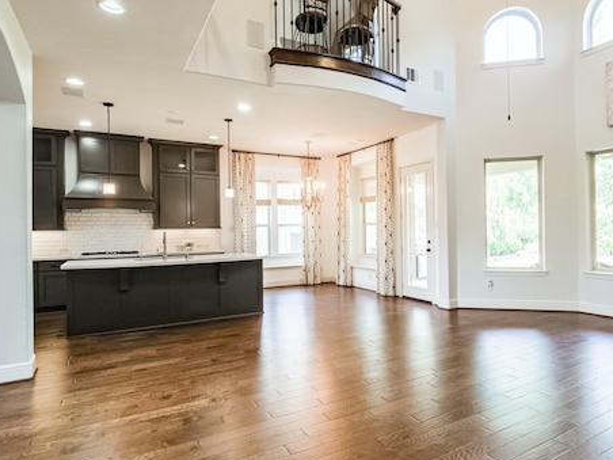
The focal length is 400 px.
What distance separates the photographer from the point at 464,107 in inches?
234

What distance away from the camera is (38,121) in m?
6.59

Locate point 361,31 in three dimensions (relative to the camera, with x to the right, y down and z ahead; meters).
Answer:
(0.81, -2.84, 5.70)

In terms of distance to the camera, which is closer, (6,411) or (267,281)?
(6,411)

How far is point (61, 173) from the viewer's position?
7168 mm

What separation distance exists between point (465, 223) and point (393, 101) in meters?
2.20

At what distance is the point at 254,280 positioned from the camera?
6.15 metres

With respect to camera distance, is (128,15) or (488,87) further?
(488,87)

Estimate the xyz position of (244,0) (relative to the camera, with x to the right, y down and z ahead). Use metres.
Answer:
(-0.68, -2.61, 4.67)

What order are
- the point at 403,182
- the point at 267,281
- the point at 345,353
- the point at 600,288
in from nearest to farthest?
the point at 345,353 < the point at 600,288 < the point at 403,182 < the point at 267,281

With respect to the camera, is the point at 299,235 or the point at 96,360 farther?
the point at 299,235

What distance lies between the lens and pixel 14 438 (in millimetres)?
2763

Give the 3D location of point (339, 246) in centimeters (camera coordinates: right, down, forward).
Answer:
(77, 36, 894)

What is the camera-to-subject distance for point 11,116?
372 cm

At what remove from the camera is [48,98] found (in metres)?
5.44

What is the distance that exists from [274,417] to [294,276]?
6259 mm

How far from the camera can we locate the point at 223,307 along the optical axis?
595cm

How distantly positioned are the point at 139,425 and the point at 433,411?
197cm

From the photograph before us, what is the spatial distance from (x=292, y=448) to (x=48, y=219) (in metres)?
6.35

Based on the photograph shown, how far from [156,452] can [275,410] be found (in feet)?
2.58

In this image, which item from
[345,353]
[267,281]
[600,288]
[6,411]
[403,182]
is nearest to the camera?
[6,411]

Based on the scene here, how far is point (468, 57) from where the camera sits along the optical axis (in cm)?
592

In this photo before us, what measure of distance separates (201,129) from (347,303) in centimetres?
378
